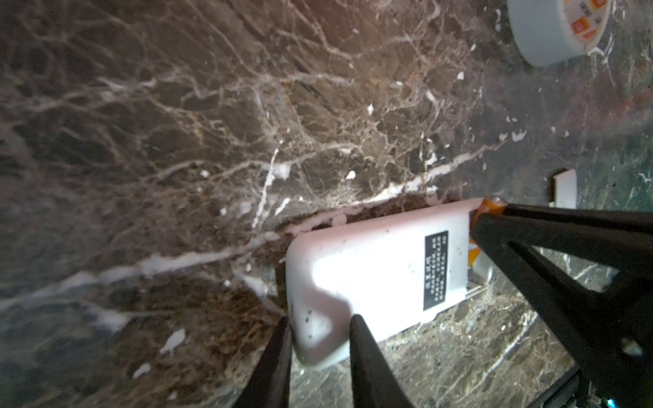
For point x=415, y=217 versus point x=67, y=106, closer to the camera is point x=67, y=106.
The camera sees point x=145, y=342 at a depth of 7.8 cm.
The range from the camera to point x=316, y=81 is 9.6 cm.
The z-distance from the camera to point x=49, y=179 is 6.4 cm.
